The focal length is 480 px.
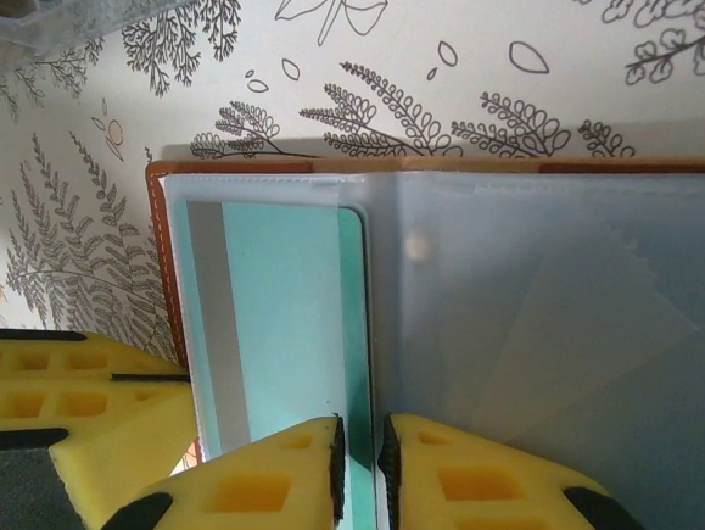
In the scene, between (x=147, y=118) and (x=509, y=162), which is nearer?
(x=509, y=162)

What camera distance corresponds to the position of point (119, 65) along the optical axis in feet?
0.43

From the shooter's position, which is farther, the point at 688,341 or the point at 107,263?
the point at 107,263

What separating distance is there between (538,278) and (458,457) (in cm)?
3.0

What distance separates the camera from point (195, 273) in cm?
12.0

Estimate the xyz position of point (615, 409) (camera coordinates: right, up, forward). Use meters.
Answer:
(0.038, -0.021, 0.068)

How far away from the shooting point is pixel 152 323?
15.3 cm

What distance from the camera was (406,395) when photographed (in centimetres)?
9.0

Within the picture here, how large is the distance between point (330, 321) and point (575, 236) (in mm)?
47

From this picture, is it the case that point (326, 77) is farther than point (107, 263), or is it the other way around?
point (107, 263)

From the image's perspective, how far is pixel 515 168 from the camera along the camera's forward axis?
0.242 ft

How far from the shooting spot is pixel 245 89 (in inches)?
4.12

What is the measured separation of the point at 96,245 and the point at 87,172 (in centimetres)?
2.5

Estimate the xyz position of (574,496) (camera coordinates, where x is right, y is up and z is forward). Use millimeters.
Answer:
(28, -30, 61)

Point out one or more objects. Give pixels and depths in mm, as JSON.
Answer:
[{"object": "teal card", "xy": [286, 330], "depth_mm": 102}]

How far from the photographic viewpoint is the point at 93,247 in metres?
0.17

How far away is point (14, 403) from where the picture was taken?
11.2 centimetres

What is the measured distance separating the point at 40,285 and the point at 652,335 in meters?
0.22
